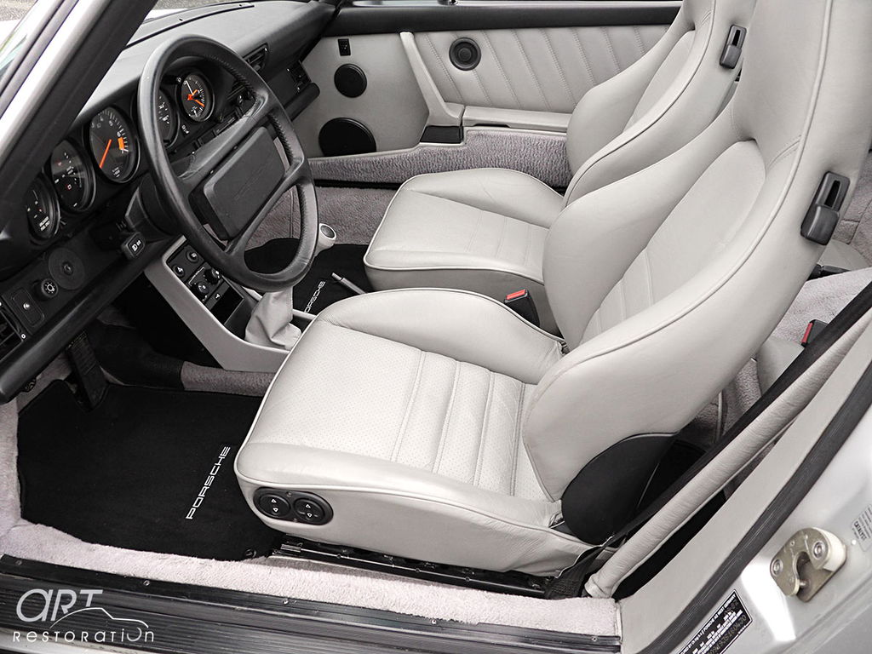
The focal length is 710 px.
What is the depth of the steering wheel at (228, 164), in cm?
108.1
